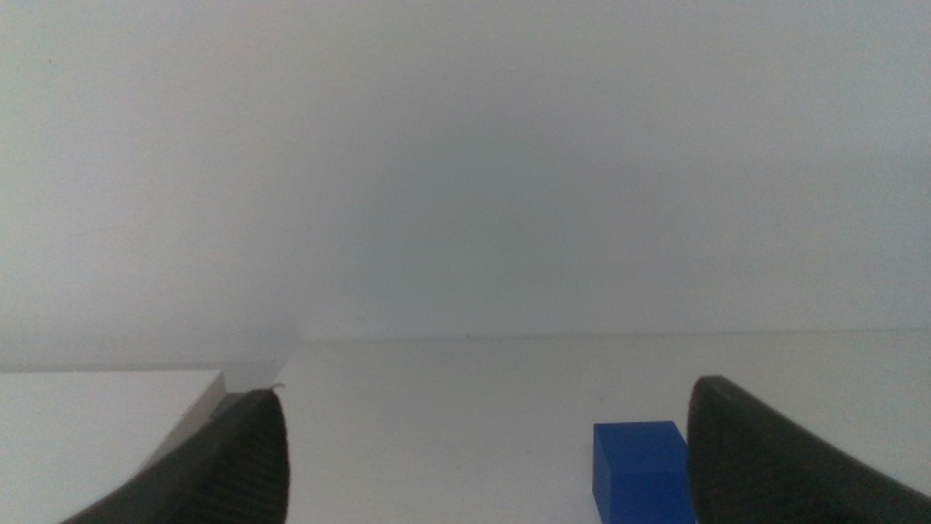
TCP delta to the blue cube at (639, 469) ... right by 4 inches, down by 7 inches and forward by 8 inches
